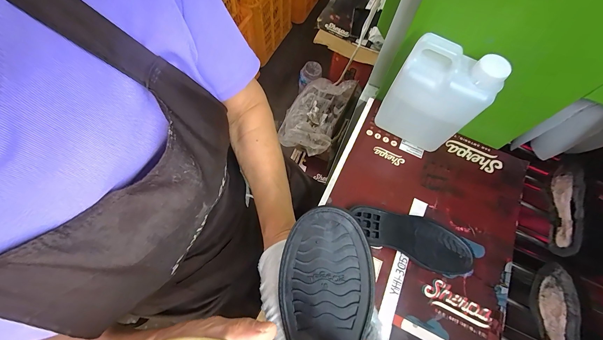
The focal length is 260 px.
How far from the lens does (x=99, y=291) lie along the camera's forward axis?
207mm

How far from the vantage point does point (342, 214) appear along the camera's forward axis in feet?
0.657

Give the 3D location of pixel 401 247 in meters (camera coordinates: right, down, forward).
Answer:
(0.162, 0.126, 0.427)

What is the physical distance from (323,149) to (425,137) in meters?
0.691

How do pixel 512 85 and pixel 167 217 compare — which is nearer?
pixel 167 217

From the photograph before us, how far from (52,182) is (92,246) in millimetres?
51

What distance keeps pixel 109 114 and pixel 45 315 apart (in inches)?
5.91

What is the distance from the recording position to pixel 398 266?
42.6 cm

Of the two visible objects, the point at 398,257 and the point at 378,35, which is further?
the point at 378,35

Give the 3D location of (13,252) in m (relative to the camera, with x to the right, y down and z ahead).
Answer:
(-0.178, 0.051, 0.163)

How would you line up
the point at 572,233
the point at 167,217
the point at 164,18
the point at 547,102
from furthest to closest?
1. the point at 572,233
2. the point at 547,102
3. the point at 167,217
4. the point at 164,18

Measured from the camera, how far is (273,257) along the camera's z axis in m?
0.272

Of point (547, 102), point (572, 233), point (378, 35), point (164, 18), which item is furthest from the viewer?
point (378, 35)

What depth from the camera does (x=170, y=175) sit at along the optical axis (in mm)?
197

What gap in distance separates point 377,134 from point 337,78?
89.7 centimetres

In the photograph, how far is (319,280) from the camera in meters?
0.221

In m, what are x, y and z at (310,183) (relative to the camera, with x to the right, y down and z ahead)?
(0.019, 0.031, 0.586)

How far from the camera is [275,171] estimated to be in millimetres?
332

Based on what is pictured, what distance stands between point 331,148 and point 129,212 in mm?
930

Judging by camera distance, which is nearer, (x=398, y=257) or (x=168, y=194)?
(x=168, y=194)

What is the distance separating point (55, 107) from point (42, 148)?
25 millimetres

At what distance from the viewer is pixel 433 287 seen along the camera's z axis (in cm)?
41.6

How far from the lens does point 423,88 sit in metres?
0.390
